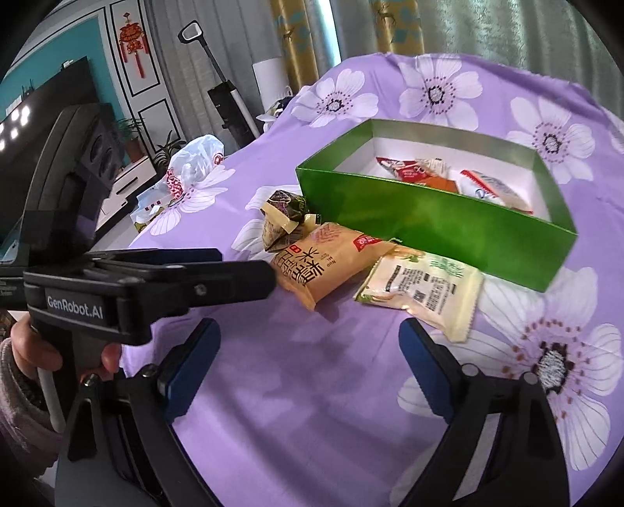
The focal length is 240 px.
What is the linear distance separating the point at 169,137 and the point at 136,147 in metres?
0.373

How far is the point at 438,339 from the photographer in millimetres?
144

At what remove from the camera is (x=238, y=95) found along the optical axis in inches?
43.41

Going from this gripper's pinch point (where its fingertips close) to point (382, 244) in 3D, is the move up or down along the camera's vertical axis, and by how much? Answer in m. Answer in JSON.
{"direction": "up", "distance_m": 0.044}

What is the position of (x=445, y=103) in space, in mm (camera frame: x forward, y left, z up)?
(408, -304, 349)

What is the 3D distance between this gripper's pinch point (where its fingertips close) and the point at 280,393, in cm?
6.1

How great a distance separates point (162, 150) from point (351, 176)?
2335 millimetres

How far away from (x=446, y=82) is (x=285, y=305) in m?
0.580

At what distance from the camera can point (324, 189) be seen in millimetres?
224

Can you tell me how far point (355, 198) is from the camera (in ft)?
0.689

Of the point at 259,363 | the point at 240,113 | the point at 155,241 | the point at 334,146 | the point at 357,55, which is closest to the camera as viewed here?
the point at 259,363

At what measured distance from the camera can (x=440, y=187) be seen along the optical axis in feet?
0.607

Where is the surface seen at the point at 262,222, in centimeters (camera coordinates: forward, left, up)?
(28.5, 6.2, 3.9)

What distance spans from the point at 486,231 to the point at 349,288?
0.402 ft

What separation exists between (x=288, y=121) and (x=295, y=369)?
0.576m

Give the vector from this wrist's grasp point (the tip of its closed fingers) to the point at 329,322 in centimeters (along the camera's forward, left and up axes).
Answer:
(4.6, -1.1, -1.4)

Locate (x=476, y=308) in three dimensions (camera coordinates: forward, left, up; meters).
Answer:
(0.153, -0.128, -0.042)

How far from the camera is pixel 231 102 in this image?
3.583 feet

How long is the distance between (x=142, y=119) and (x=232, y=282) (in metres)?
2.426

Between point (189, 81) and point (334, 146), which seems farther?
point (189, 81)

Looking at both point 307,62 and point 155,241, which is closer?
point 155,241

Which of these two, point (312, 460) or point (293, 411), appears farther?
point (293, 411)

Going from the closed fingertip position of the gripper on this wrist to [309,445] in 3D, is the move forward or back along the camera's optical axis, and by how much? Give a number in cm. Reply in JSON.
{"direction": "back", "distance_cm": 2.0}

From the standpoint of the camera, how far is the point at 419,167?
241 millimetres

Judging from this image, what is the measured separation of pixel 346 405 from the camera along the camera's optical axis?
0.414 ft

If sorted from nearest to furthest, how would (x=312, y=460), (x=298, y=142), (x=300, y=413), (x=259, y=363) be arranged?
1. (x=312, y=460)
2. (x=300, y=413)
3. (x=259, y=363)
4. (x=298, y=142)

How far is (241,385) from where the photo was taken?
146mm
